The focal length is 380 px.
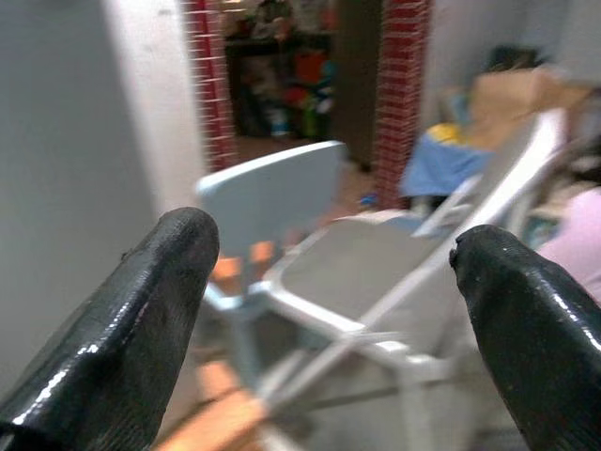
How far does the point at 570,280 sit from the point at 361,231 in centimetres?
83.3

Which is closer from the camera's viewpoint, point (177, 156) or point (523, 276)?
point (523, 276)

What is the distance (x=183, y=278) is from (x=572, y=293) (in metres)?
0.074

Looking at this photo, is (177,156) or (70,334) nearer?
(70,334)

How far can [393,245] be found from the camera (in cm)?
84.3

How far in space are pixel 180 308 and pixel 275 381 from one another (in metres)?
1.023

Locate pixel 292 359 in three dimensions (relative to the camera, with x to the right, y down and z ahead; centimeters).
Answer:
(-1.5, 38.7, 108.2)

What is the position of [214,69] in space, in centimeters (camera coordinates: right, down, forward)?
(-21.9, -40.3, 100.4)

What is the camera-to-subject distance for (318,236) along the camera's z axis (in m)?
0.896

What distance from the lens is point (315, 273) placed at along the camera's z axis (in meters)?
0.787

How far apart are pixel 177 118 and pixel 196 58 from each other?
0.521 feet

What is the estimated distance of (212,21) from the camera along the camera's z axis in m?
0.962

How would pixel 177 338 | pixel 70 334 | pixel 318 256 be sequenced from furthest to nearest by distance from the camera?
pixel 318 256
pixel 177 338
pixel 70 334

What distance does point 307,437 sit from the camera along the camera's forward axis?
88.3 cm

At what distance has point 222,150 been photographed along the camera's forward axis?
1.084m

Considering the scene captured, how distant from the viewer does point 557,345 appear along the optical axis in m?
0.064

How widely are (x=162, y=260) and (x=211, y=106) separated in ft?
3.373

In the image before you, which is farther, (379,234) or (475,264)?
(379,234)

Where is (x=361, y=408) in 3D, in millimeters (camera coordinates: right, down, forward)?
(153, 446, 916)

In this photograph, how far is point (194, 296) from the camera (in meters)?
0.088

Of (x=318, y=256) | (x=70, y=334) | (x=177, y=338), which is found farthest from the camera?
(x=318, y=256)

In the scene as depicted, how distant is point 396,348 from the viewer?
61.8cm

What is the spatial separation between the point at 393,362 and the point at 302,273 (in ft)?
0.833
